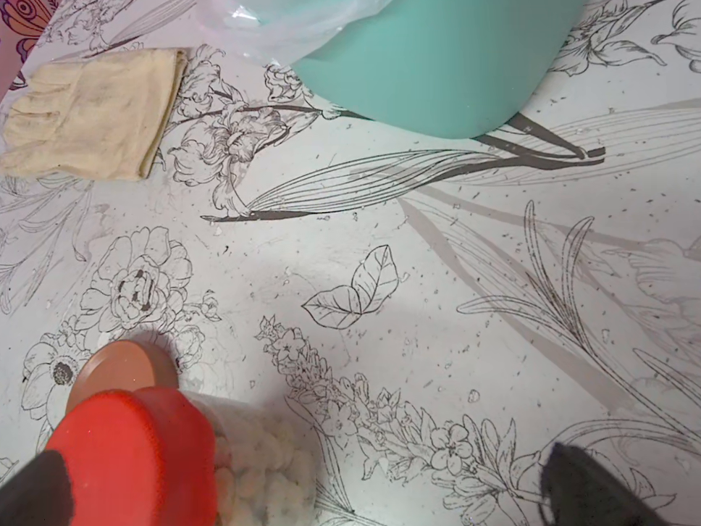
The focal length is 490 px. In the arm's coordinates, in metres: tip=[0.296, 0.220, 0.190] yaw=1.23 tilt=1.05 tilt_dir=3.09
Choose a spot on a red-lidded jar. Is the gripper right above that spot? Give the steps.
Red-lidded jar: at (150, 498)
Going straight down, the gripper lands at: (472, 495)
Offset right in the picture ≈ -0.084 m
Offset up in the picture ≈ -0.003 m
Picture right, in the arm's axes = (cos(yaw), sin(yaw)) = (cos(1.23), sin(1.23)) = (0.334, 0.942)
Picture up, in the arm's axes = (-sin(yaw), cos(yaw)) = (-0.942, 0.334)
Move = offset right × picture right + offset up × picture up = -0.084 × (0.334, 0.942) + (-0.003) × (-0.942, 0.334) = (-0.025, -0.080) m
Target = tip + move = (0.296, 0.220) + (-0.025, -0.080) = (0.271, 0.140) m
Length of the move = √((-0.025)² + (-0.080)²) = 0.084 m
Lined up (within 0.02 m)? 0.084 ≥ 0.02, so no
